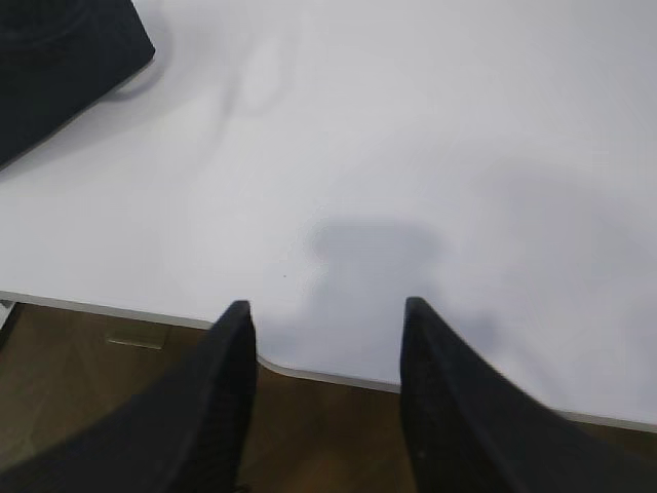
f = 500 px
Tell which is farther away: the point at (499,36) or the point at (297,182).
the point at (499,36)
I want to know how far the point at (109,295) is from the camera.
~36.1 cm
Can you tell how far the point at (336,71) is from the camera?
~50.0 cm
